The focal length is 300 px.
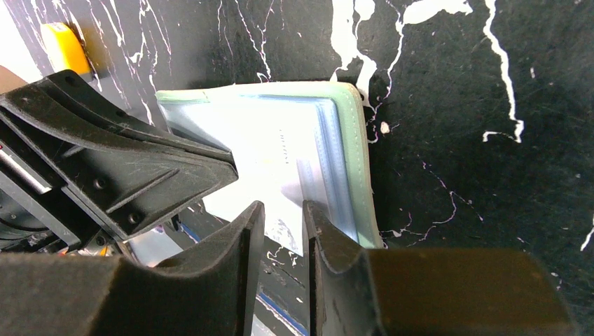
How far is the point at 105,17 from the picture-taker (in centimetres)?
23.4

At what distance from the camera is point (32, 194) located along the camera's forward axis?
0.16 meters

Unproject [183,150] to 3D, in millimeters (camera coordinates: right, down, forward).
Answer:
(-70, -12, 185)

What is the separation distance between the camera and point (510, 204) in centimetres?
9.9

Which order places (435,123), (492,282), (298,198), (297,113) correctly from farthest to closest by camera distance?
(298,198)
(297,113)
(435,123)
(492,282)

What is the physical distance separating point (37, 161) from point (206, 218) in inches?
6.21

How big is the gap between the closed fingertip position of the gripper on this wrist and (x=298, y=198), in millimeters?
12

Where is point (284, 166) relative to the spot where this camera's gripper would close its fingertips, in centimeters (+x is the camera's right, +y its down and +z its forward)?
(0.1, -2.0, 0.4)

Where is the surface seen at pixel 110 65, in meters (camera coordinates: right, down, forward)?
(-0.171, -0.097, 0.275)

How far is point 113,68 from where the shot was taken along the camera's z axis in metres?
0.27

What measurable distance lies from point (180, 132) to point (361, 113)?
141mm

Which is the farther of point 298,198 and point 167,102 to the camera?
point 167,102

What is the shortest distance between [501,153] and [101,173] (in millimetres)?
198

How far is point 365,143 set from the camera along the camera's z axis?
12.1 centimetres

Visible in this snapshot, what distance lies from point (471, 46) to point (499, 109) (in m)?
0.02

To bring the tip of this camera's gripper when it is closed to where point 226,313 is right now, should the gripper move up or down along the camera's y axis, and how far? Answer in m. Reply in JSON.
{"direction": "down", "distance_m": 0.017}

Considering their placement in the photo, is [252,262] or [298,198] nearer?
[252,262]

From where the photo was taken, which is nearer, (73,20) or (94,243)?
(94,243)

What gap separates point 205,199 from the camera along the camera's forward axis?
0.24 m

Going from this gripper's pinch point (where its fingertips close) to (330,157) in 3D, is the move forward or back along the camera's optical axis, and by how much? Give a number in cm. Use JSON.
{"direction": "back", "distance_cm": 1.9}

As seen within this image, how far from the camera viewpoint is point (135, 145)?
0.17 meters

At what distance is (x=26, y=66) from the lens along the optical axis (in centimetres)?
50.8

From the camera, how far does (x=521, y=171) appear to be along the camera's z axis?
3.64 inches

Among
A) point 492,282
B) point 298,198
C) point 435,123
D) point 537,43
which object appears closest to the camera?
point 492,282

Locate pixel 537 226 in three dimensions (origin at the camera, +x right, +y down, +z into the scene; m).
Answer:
(0.078, 0.018, 0.097)

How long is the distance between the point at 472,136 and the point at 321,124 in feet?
0.18

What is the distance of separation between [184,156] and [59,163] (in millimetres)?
64
